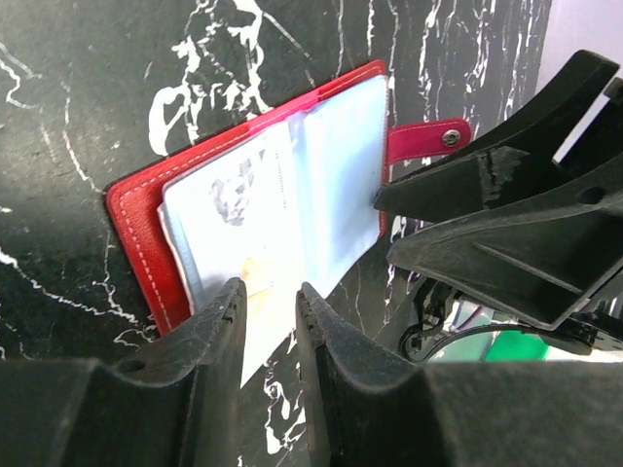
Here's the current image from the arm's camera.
- The spot at pixel (109, 86) is how far from the camera? Measure in mm.
= 108
- At what distance from the camera does the spot at pixel (192, 84) appear? Measure in mm.
= 129
- What's farther from the viewpoint: the spot at pixel (75, 39) or the spot at pixel (369, 68)?
= spot at pixel (369, 68)
- Identify the one closer to the camera: the spot at pixel (244, 394) or the spot at pixel (436, 63).
= spot at pixel (244, 394)
- Can you measure the spot at pixel (75, 39) to the spot at pixel (298, 195)? Measure in mm.
= 99
- Measure the spot at pixel (192, 84) to the spot at pixel (436, 63), straight line. Measure in mm.
= 201
